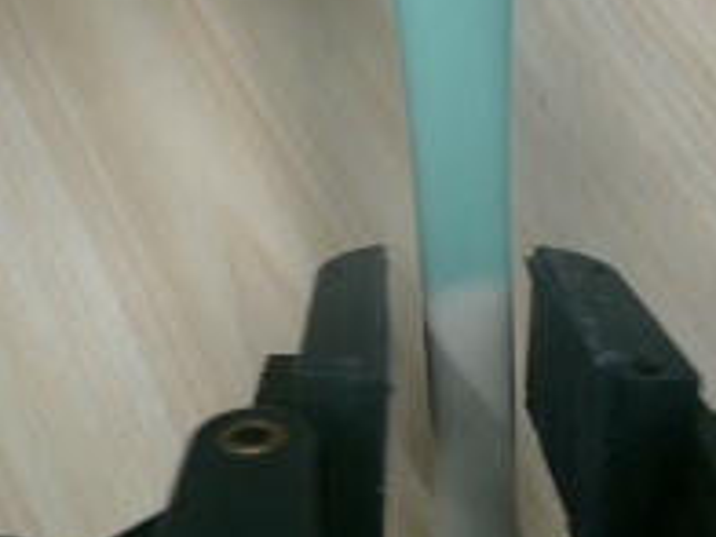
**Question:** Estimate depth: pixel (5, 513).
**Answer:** 12.9 cm or so.

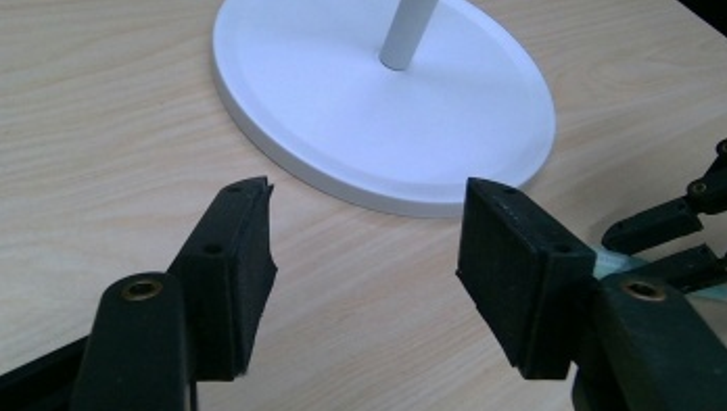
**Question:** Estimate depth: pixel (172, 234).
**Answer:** 18.3 cm or so.

